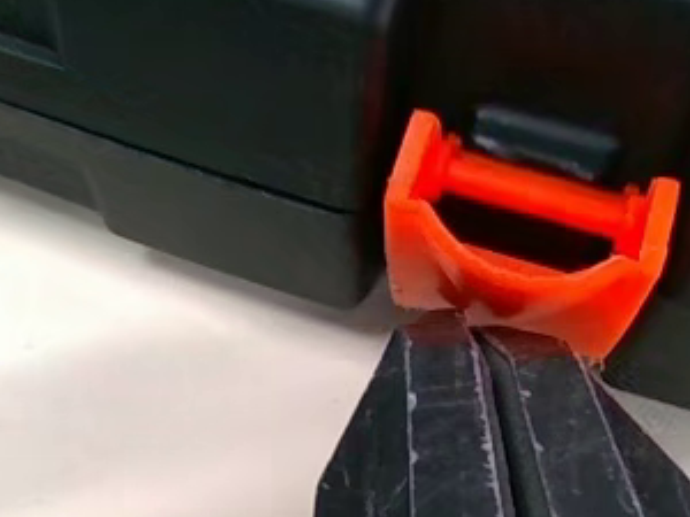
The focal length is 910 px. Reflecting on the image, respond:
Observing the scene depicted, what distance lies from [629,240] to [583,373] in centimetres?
1.7

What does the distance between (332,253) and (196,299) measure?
3.4 cm

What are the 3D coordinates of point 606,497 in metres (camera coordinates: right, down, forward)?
(0.018, 0.017, 0.061)

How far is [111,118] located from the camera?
0.344 feet

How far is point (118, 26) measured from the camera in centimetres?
9.5

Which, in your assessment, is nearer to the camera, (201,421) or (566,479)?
(566,479)

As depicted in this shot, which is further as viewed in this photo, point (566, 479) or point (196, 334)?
point (196, 334)

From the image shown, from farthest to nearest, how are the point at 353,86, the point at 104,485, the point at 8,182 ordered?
the point at 8,182 > the point at 104,485 > the point at 353,86

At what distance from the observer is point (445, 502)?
2.40 inches

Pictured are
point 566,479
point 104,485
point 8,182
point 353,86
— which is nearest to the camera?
point 566,479

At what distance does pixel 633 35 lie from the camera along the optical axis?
3.41 inches

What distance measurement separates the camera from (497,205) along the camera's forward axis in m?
0.096

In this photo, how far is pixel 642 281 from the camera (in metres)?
0.087

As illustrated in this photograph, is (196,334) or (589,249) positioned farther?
(196,334)

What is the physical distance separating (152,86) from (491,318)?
43 mm

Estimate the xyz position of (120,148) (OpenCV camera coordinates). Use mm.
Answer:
(-25, -13, 108)

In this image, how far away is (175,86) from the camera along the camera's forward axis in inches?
3.84

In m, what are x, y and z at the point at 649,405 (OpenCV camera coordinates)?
(0.038, 0.019, 0.112)

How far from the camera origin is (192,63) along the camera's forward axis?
9.5 cm

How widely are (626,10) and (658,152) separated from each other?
1.5 centimetres

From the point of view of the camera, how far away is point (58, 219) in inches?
5.66
